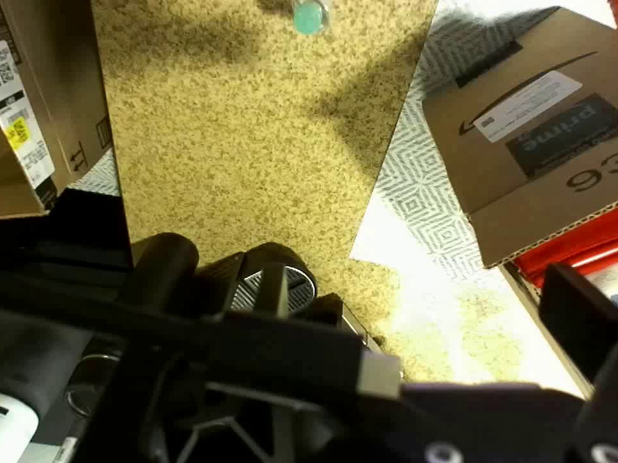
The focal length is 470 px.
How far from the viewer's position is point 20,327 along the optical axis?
1038 mm

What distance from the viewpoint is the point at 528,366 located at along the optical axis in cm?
78.8

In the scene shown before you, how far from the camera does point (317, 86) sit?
0.541m

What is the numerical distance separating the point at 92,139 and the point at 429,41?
47.1cm

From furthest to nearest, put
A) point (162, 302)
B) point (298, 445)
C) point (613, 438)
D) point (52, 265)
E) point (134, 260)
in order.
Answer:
1. point (52, 265)
2. point (134, 260)
3. point (162, 302)
4. point (298, 445)
5. point (613, 438)

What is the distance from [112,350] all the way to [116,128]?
27.0 centimetres

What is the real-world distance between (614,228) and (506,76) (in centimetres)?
17.8

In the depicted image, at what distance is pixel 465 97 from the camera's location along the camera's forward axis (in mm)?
458

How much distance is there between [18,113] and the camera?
0.531 metres

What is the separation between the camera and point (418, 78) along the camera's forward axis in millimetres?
525

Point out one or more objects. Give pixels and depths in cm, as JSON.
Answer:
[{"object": "red glossy packet", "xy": [606, 237], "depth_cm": 44.0}]

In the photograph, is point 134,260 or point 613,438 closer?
point 613,438

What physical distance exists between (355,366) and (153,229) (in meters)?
0.636

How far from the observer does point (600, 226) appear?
44.5 cm

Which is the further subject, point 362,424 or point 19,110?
point 19,110

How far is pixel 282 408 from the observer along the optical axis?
0.096 metres

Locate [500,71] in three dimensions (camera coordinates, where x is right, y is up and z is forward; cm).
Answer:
(18.5, 15.5, 45.0)

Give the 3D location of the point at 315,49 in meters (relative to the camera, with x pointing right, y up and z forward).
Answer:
(0.008, 0.200, 0.517)
